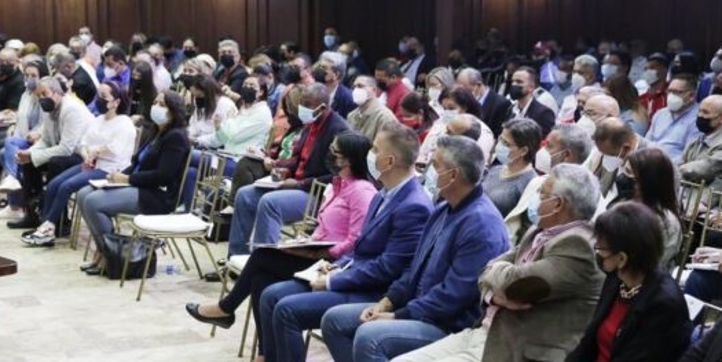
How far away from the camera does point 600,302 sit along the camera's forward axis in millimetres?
4213

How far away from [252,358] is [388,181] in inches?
55.4

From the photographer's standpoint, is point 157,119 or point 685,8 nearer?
point 157,119

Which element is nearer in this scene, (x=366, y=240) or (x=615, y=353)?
(x=615, y=353)

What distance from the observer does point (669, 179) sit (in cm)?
499

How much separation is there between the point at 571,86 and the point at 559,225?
25.6ft

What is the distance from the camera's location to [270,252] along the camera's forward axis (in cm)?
594

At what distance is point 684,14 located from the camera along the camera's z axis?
17381mm

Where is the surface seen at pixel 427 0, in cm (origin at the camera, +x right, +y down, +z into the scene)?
(108, -296, 1953)

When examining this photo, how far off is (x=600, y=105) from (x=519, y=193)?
5.26 ft

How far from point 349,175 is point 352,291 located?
2.77ft

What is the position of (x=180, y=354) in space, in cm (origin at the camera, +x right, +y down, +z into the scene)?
(-101, 97, 660)

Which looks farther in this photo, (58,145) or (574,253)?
(58,145)

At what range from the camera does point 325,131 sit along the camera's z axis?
793cm

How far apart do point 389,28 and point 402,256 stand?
14.6 meters

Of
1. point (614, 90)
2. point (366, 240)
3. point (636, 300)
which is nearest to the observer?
point (636, 300)

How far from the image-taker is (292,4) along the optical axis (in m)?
19.3

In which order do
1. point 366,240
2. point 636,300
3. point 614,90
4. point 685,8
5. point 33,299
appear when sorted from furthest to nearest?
point 685,8, point 614,90, point 33,299, point 366,240, point 636,300

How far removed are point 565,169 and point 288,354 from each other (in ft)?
5.44

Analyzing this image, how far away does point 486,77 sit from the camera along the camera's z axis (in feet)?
50.5

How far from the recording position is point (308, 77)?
10.6m

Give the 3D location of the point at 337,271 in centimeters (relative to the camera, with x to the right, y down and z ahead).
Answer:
(-11, 43, 560)

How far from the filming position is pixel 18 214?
33.7 ft
